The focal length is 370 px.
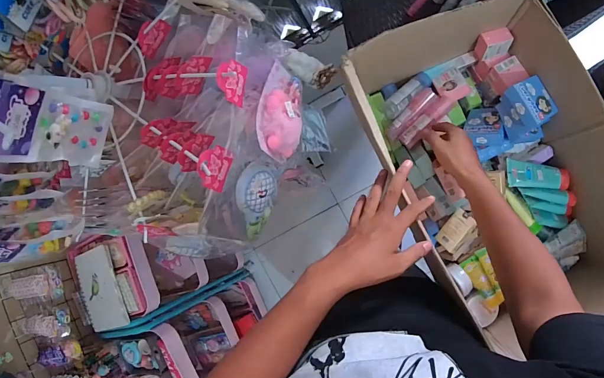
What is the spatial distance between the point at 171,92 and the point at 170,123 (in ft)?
0.12

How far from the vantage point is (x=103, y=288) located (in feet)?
2.64

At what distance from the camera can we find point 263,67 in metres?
0.45

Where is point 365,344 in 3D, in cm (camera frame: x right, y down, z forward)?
(6.4, 16.6, 35.9)

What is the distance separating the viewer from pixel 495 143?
64.0 centimetres

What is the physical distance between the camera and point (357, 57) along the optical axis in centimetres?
52.1

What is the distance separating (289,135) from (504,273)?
32.8cm

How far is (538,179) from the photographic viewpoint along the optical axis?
0.60 m

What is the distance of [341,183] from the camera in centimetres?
138.4

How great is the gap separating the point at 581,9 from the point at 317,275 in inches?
25.76

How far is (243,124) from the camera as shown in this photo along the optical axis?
1.454 feet

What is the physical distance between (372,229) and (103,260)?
712mm

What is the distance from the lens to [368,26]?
0.88 m

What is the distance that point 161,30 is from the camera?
1.289ft

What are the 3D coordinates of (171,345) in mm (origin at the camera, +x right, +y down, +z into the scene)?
(-344, 394, 831)

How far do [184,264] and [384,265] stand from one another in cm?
86.8

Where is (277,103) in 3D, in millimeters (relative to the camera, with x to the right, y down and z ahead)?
(-32, -106, 446)
